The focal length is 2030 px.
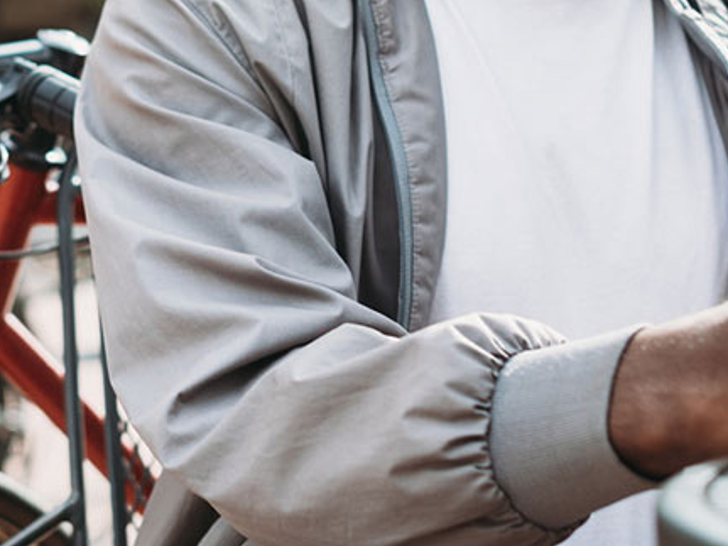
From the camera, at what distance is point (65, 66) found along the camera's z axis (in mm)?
2040

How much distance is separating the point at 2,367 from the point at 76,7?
793 inches

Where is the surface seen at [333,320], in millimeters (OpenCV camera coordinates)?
(-20, 30, 1296)

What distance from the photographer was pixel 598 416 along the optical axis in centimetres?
111

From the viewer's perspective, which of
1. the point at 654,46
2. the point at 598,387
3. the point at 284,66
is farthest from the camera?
the point at 654,46

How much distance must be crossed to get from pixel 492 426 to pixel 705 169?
2.08 feet

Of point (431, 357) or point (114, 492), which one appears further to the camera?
point (114, 492)

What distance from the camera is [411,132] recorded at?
60.9 inches

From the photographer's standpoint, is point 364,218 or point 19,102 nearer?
point 364,218

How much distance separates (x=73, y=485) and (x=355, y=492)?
1.99 ft

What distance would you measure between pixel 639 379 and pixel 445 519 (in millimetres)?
146

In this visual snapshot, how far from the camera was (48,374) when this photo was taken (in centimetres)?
205

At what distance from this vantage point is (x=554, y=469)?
1.14 meters

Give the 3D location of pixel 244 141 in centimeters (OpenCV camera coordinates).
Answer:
(-8, -9, 142)

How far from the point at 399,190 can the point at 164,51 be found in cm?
20

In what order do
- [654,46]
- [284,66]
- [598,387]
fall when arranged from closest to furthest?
1. [598,387]
2. [284,66]
3. [654,46]

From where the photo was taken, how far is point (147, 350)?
52.9 inches

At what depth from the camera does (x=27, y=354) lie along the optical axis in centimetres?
202

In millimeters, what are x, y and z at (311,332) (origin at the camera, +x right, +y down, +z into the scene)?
(-33, 37, 1278)

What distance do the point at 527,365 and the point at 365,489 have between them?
12cm

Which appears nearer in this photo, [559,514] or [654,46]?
[559,514]

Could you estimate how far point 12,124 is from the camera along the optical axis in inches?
73.3

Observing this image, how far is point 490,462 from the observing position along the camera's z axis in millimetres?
1151
